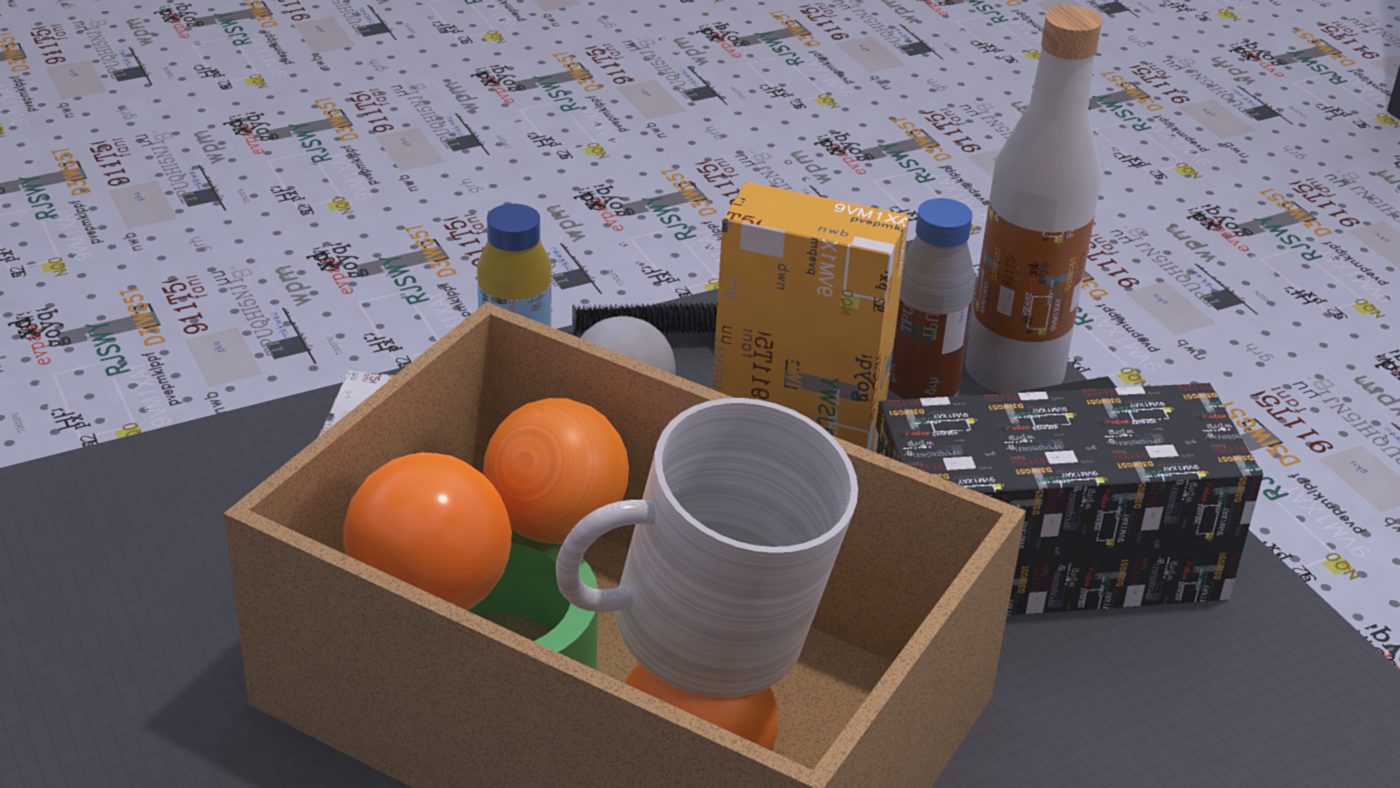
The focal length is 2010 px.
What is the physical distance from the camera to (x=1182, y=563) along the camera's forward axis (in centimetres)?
103.2

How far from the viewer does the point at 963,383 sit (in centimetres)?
119.7

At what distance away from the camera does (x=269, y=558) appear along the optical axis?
892 mm

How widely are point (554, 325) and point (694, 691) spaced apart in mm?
1502

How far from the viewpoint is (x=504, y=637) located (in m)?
0.838

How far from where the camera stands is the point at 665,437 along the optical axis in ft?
2.774

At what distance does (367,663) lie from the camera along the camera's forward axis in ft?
2.935

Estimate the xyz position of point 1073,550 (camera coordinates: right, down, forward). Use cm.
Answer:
(18.8, 7.9, 101.5)

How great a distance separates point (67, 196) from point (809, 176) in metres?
0.948

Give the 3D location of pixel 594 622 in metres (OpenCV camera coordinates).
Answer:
(-0.050, 0.108, 0.956)

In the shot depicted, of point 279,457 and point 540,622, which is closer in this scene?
point 540,622

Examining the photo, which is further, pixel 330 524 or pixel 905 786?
pixel 330 524

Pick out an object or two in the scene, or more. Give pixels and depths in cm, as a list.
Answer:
- box (809, 306): 102.9 cm

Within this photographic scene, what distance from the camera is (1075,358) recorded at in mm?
2346

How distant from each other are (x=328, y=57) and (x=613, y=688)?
218.3 centimetres

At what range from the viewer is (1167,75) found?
9.587 feet

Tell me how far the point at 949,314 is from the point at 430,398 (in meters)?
0.300

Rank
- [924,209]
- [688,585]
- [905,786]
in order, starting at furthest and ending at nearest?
[924,209] > [905,786] > [688,585]
